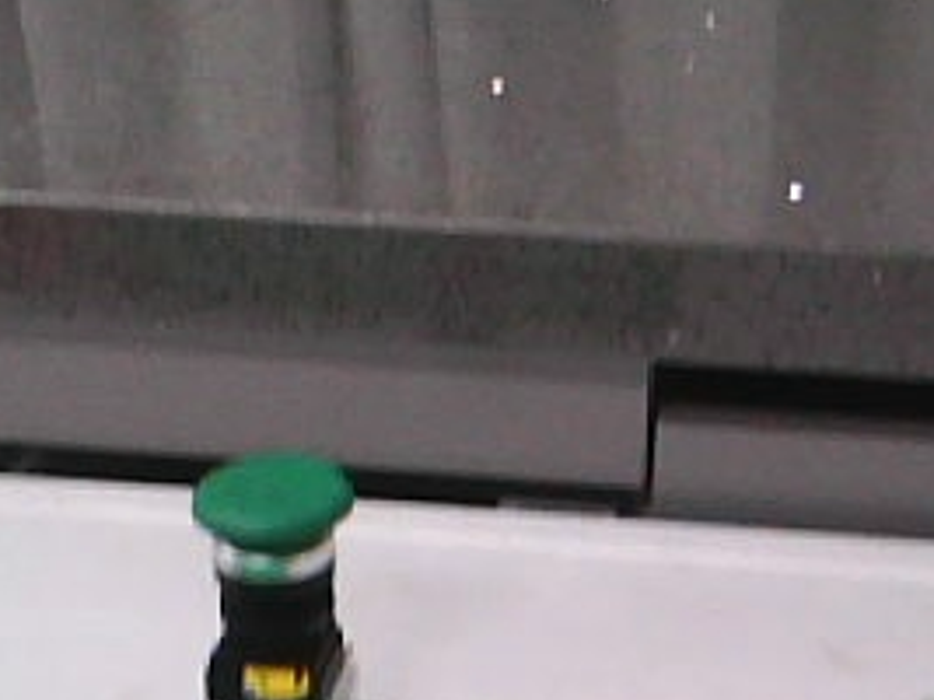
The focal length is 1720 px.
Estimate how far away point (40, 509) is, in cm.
55.9
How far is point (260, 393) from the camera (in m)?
0.563
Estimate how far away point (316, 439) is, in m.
0.569
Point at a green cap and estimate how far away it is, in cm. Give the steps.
Location: (271, 505)
Opposite edges: (194, 505), (351, 505)
Apparent size = 351 − 194 = 157 px
True size ≈ 3.6 cm
Depth = focal length × true size / apparent size = 1720 × 3.6 / 157 = 39.4 cm
